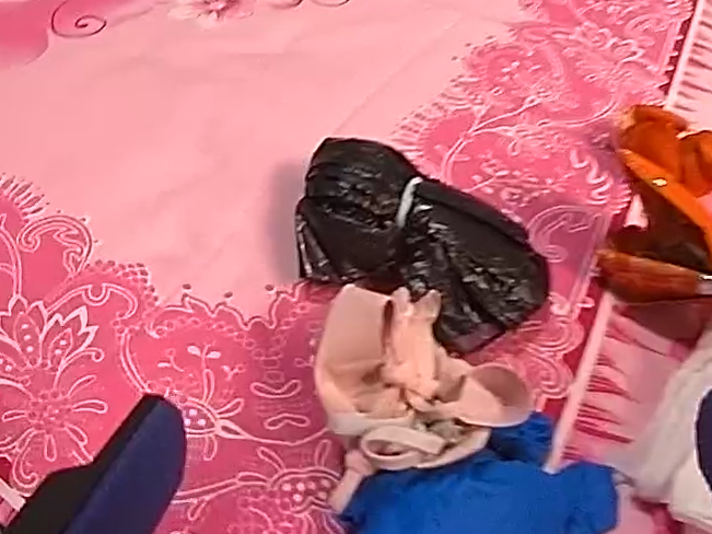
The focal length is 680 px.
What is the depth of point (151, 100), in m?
0.39
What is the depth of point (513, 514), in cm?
20.0
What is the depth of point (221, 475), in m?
0.23
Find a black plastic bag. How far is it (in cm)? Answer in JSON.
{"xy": [370, 222], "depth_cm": 28.9}
